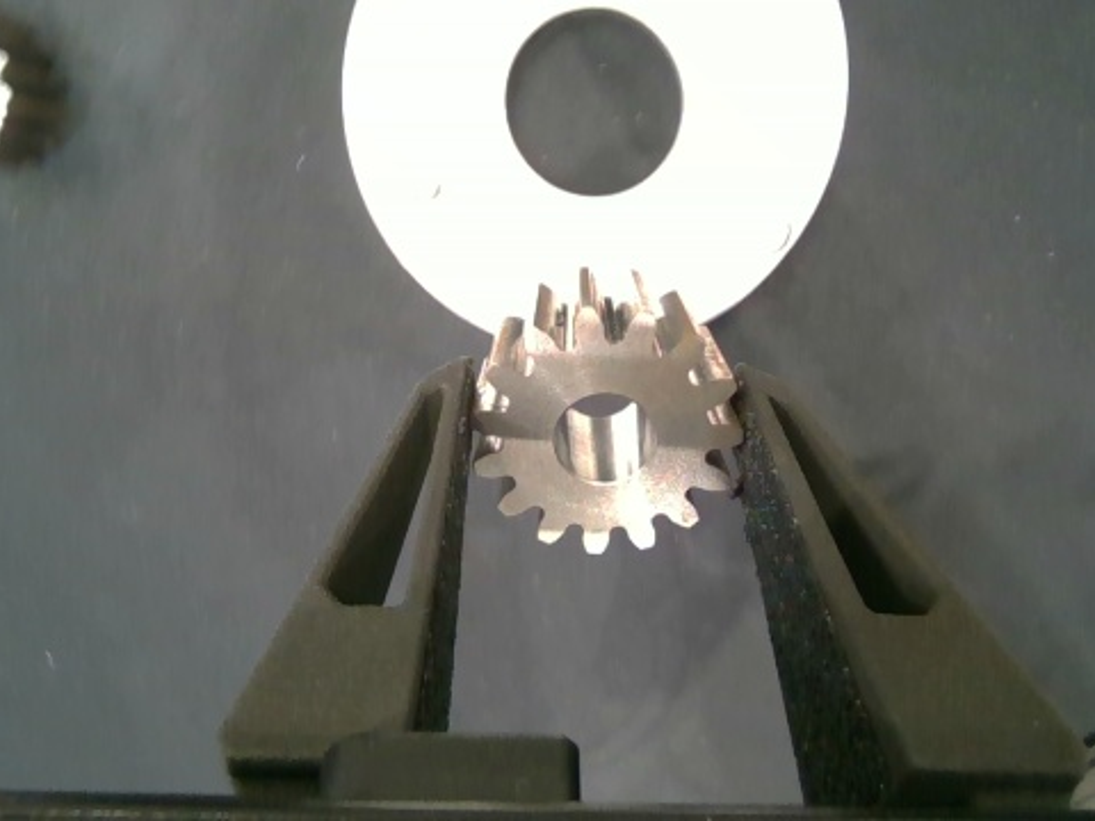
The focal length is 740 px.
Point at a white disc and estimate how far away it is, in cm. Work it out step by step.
Pixel: (489, 231)
Edge pixels: (354, 165), (831, 165)
Apparent size = 831 − 354 = 477 px
Actual size ≈ 13.6 cm
Distance from the camera = focal length × actual size / apparent size = 740 × 13.6 / 477 = 21.1 cm
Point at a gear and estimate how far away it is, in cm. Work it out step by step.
Pixel: (607, 386)
Edge pixels: (477, 412), (731, 412)
Apparent size = 731 − 477 = 254 px
Actual size ≈ 3.9 cm
Distance from the camera = focal length × actual size / apparent size = 740 × 3.9 / 254 = 11.4 cm
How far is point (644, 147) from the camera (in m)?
0.214
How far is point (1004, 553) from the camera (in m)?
0.248
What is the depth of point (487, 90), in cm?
20.6
